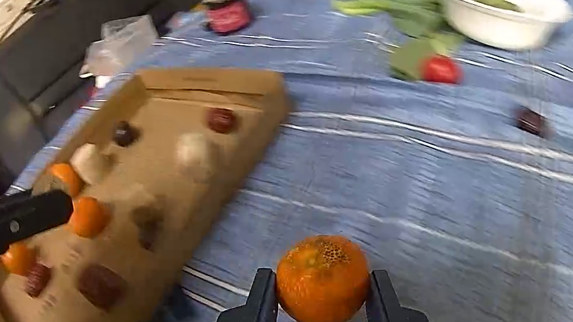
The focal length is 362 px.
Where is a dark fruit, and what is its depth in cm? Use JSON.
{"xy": [530, 120], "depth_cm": 23.1}
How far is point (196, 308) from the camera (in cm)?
20.3
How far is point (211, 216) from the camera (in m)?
0.24
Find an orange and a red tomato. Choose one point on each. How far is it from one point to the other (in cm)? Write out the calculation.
Orange: at (321, 279), depth ~ 10.8 cm
Red tomato: at (441, 68), depth ~ 27.4 cm
Difference across the image ~ 16.0 cm
Depth difference = 27.4 - 10.8 = 16.6 cm
Straight-line distance = sqrt(difference across the image**2 + depth difference**2) = sqrt(16.0**2 + 16.6**2) = 23.1 cm
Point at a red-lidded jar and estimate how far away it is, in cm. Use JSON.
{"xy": [226, 12], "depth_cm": 43.2}
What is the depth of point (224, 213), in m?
0.25
